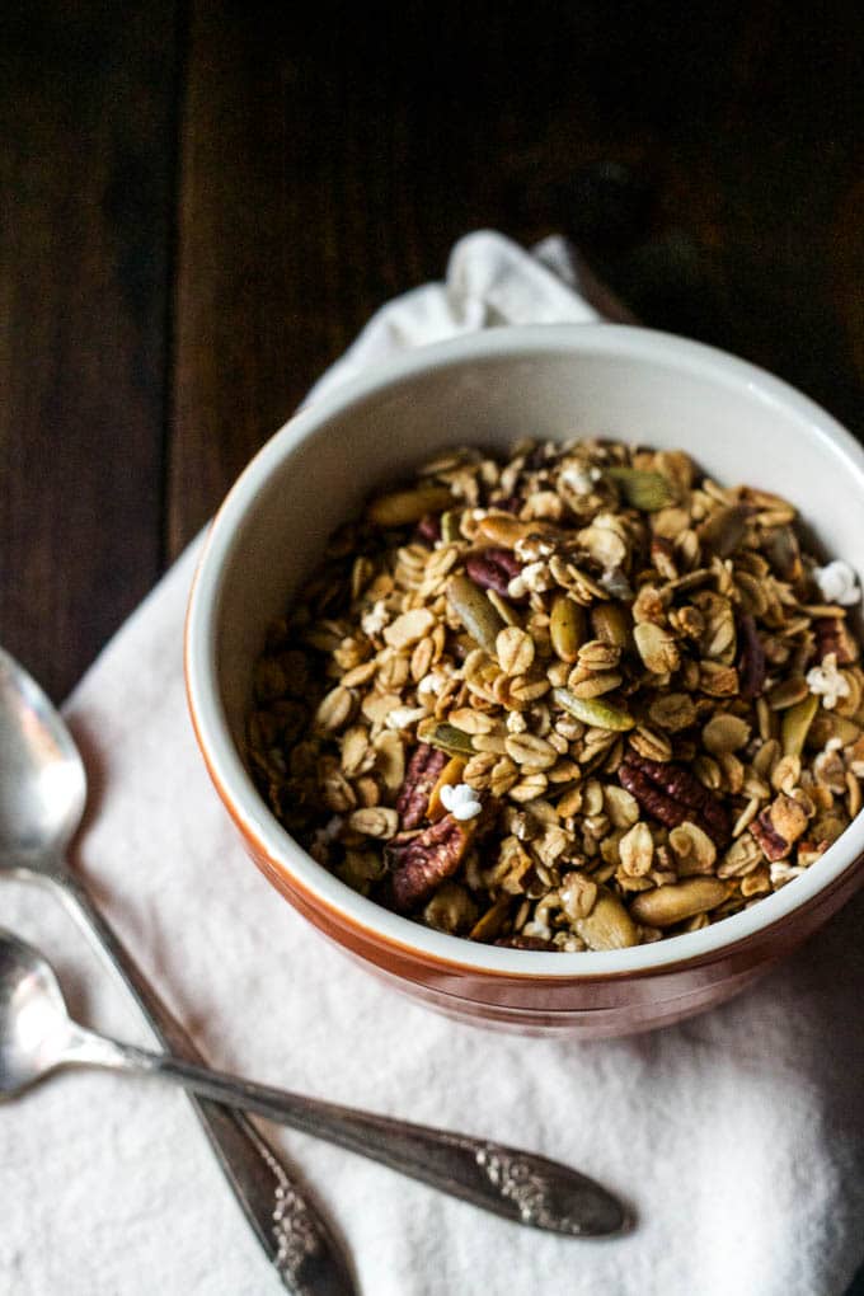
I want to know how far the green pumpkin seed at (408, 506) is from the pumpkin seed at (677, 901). 95 millimetres or so.
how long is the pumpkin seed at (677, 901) 17 millimetres end to end.
